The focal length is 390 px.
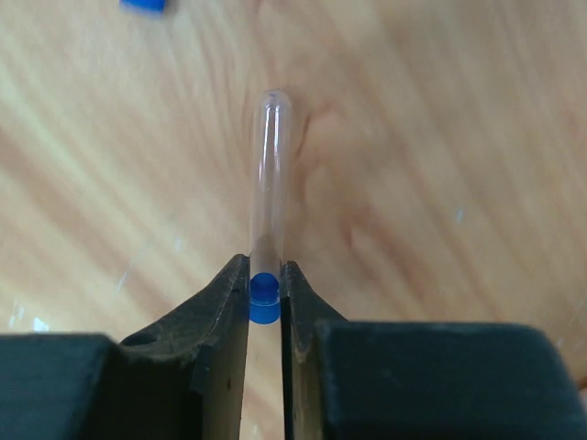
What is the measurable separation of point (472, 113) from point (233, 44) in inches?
3.26

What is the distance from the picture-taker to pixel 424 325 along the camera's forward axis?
35mm

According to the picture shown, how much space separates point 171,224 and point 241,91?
58 millimetres

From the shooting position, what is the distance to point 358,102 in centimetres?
13.3

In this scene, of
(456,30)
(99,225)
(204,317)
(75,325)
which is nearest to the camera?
(204,317)

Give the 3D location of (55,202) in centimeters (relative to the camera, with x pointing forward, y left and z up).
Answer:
(15.0, 9.3, 0.7)

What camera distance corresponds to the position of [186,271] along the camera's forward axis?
0.162 m

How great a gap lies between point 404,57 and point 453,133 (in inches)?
1.23

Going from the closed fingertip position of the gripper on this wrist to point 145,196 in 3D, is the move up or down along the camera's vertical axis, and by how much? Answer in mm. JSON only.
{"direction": "up", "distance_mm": 26}

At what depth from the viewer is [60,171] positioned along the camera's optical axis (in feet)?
0.476

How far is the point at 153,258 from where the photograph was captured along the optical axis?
16.0 cm

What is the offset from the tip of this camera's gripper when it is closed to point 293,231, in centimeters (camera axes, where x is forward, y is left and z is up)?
(0.4, -1.1, 1.3)

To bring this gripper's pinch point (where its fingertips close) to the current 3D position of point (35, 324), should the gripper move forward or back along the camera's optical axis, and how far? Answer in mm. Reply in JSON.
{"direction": "forward", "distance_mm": 27}

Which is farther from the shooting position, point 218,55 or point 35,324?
point 35,324

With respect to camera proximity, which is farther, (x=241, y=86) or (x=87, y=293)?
(x=87, y=293)

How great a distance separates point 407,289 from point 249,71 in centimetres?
10.4

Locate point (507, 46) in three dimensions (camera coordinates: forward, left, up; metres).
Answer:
(0.125, -0.067, 0.055)

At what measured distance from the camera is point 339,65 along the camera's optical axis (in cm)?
12.8

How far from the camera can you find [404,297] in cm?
16.5

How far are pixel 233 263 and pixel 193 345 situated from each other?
0.217 ft

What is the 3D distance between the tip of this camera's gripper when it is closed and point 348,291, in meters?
0.039

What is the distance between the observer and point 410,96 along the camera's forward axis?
5.19 inches

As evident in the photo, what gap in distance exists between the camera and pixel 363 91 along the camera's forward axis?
131mm

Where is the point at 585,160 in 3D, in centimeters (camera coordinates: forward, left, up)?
(14.0, -10.2, 2.1)

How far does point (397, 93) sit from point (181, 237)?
3.80 inches

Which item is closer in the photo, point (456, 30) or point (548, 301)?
point (456, 30)

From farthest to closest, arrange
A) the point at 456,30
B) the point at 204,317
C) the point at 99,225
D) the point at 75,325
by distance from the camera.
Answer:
the point at 75,325 > the point at 99,225 > the point at 456,30 > the point at 204,317
